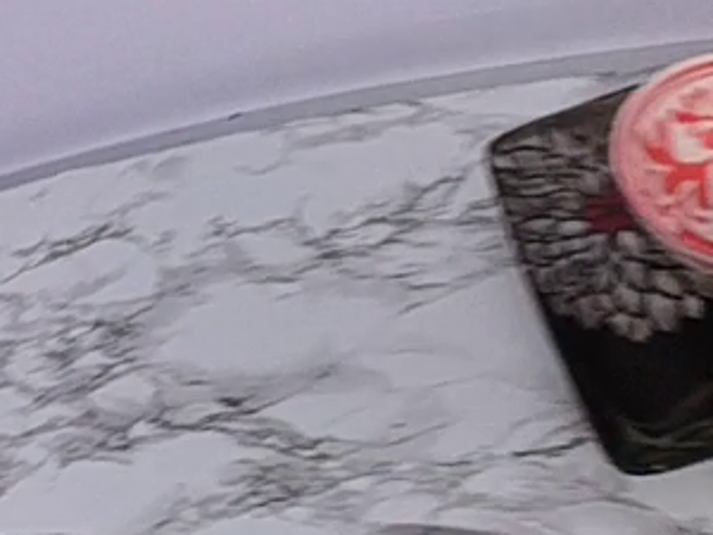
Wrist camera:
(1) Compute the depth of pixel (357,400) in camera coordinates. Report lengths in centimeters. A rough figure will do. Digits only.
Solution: 37
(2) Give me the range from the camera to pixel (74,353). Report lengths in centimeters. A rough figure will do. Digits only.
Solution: 45
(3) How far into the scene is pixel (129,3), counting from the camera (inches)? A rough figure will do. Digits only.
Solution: 19
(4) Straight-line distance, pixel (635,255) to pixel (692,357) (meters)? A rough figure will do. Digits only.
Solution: 0.06
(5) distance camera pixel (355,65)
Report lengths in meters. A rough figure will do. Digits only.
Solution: 0.51
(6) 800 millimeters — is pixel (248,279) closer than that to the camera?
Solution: Yep
